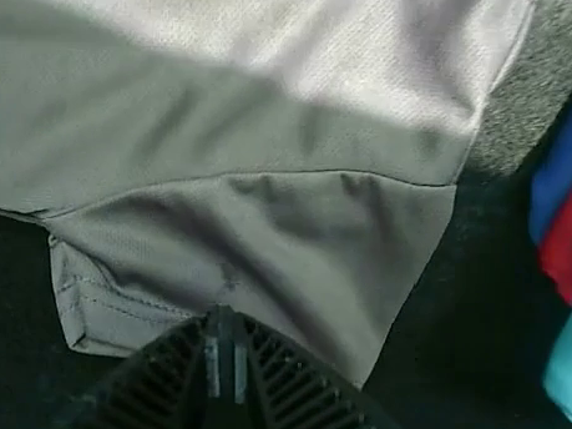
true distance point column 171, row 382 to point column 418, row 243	5.1 inches
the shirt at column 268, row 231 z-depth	7.6 inches
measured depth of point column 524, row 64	7.6 inches
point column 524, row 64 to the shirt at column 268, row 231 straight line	3.9 inches
